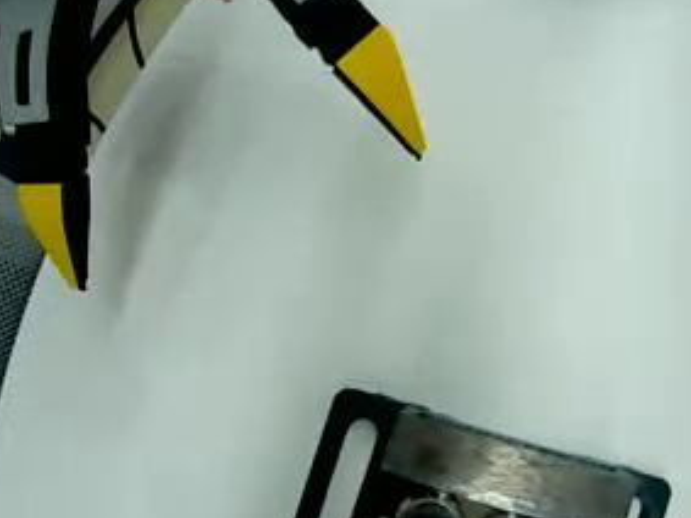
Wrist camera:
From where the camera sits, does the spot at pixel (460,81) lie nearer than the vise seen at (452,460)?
No
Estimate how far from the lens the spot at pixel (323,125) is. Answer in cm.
24.2 cm
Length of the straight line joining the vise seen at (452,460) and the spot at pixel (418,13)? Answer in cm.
22.5 cm
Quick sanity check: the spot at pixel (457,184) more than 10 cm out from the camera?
Yes
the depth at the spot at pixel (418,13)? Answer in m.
0.257 m
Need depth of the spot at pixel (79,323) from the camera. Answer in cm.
23.5 cm
